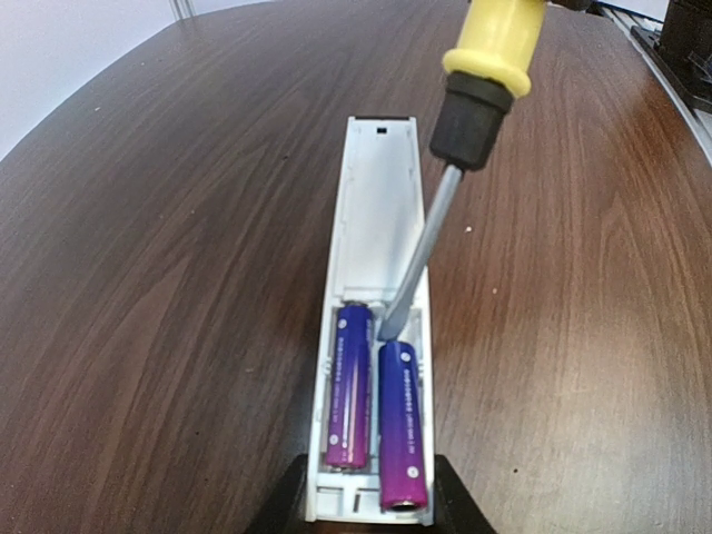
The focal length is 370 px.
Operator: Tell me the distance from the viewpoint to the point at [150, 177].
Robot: 19.9 cm
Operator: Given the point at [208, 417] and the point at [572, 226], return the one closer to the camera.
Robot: the point at [208, 417]
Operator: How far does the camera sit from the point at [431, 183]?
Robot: 16.4 cm
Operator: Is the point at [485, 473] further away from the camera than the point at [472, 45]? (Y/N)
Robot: Y
